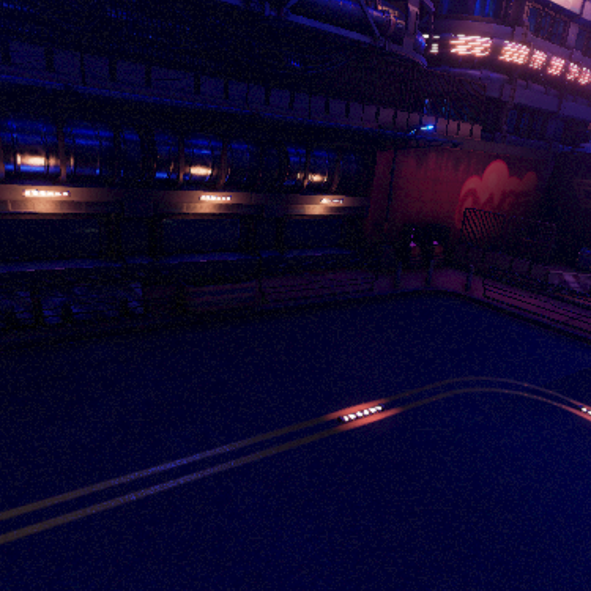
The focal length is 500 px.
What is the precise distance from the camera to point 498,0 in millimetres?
24582

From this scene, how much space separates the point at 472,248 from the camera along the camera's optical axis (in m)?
24.4

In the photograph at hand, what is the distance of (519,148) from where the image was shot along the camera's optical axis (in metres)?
26.5

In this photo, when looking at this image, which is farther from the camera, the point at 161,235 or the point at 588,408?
the point at 161,235

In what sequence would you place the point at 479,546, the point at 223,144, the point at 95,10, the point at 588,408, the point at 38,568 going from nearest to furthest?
the point at 38,568
the point at 479,546
the point at 588,408
the point at 95,10
the point at 223,144

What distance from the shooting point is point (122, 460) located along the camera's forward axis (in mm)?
8507

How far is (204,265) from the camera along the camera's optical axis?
746 inches

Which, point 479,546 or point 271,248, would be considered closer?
point 479,546

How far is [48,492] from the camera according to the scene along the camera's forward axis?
7693 millimetres

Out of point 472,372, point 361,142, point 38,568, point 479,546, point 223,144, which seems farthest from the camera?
point 361,142

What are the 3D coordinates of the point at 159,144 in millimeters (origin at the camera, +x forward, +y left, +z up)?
(17264, 4211, 4738)

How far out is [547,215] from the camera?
2946 centimetres

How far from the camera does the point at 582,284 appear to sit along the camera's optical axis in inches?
822

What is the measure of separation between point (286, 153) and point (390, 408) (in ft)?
39.9

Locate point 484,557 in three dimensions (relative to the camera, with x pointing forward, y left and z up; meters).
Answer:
(6.63, -2.70, -3.74)

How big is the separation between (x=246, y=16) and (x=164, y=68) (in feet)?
11.3

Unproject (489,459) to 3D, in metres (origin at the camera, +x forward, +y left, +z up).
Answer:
(8.98, -3.70, -3.12)

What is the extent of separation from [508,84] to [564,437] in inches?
816

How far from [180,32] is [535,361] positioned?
1450 cm

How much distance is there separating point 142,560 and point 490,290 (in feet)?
54.0

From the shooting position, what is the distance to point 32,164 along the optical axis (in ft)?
51.2

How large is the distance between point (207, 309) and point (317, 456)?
294 inches

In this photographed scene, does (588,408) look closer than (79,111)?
Yes
